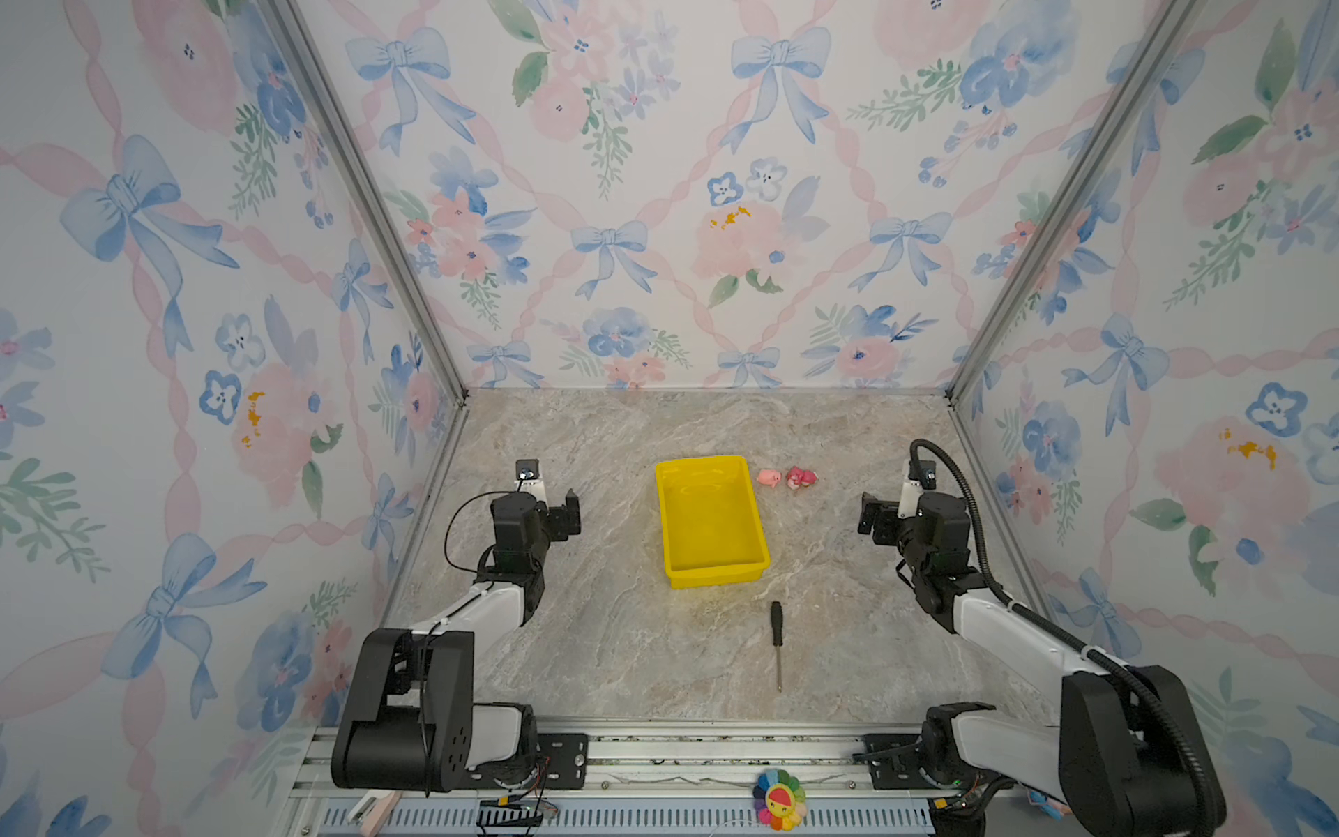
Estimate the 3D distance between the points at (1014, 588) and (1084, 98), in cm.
79.4
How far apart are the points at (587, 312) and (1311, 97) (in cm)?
102.6
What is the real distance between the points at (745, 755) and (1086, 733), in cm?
47.2
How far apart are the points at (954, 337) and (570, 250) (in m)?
0.835
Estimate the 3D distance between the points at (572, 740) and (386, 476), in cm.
57.9
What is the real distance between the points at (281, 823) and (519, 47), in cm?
113.8
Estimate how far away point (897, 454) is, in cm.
111.5
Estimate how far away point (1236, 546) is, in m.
0.628
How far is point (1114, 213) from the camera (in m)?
0.817
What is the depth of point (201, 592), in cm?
57.6
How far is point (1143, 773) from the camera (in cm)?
41.9
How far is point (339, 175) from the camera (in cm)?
83.6
